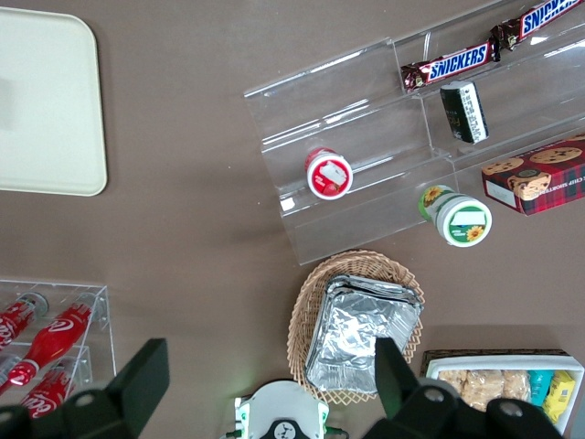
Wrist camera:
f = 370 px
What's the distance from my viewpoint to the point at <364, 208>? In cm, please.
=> 51.1 centimetres
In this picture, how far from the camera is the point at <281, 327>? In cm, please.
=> 67.7 centimetres
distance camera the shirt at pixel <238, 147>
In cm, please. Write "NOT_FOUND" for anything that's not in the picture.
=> NOT_FOUND
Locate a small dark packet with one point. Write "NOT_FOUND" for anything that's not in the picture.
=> <463, 112>
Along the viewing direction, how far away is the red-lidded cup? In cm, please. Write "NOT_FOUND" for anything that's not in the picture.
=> 41.8 centimetres
